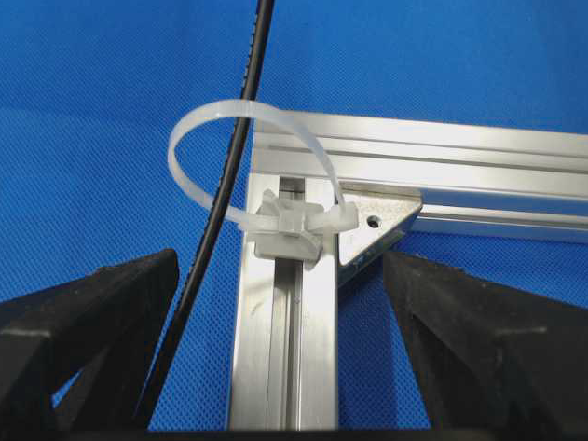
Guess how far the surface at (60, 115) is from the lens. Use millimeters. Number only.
243
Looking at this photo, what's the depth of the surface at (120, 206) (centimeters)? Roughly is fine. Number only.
22
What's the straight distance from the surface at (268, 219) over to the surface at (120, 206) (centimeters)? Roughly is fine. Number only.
7
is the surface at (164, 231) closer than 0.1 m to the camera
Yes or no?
No
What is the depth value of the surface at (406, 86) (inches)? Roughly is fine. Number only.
11
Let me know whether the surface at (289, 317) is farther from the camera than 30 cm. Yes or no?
No
